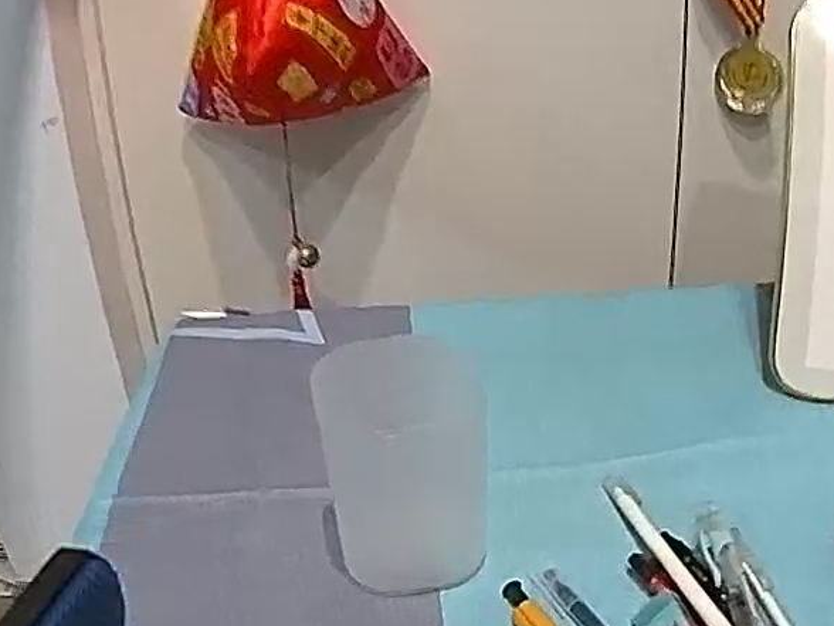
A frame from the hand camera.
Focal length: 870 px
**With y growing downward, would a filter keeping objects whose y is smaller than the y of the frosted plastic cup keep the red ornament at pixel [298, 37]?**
yes

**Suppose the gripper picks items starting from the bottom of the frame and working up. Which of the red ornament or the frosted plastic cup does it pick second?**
the red ornament

